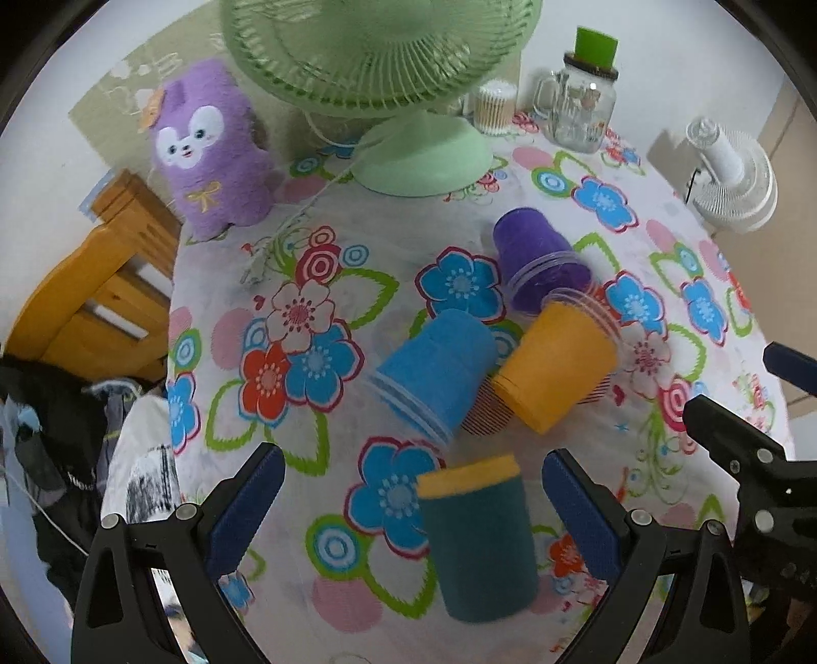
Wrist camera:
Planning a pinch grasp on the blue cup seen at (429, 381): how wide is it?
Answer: 5.8 centimetres
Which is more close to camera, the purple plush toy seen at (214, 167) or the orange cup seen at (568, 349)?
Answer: the orange cup
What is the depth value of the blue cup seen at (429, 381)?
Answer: 17.9 centimetres
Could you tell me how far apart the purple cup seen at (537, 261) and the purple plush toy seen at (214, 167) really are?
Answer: 33.7 centimetres
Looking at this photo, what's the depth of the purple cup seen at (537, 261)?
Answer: 19.5 centimetres
